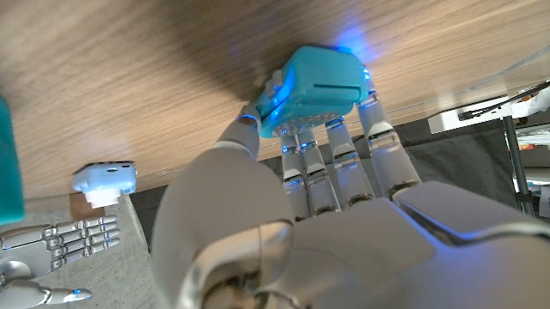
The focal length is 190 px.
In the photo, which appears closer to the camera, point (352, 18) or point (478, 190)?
point (352, 18)

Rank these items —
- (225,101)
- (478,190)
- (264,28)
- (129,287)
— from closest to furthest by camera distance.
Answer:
(264,28), (225,101), (478,190), (129,287)

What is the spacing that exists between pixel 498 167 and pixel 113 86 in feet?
3.098

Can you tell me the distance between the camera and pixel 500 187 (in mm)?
609

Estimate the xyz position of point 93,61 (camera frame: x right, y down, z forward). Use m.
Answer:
(-0.077, -0.040, 0.081)

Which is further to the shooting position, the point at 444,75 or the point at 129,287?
the point at 129,287

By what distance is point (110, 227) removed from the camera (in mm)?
457

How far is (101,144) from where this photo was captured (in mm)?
177

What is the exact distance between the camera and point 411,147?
65.9 centimetres

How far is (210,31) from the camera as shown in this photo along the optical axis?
79 millimetres

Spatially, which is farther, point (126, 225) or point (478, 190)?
point (126, 225)

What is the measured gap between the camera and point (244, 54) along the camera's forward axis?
98mm

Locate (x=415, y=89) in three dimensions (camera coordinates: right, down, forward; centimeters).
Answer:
(17.1, -8.4, 23.4)

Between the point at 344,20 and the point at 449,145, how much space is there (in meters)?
0.772

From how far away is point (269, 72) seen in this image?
4.68 inches

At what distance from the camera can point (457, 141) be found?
2.062ft

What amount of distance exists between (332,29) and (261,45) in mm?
35

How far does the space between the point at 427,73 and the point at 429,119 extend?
0.465 m

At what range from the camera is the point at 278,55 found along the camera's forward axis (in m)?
0.103

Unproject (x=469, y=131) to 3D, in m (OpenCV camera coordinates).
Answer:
(0.631, -0.097, 0.620)

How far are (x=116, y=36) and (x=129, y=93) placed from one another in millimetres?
45

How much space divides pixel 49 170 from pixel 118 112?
0.623 ft

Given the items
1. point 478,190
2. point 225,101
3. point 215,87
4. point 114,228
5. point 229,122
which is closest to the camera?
point 215,87
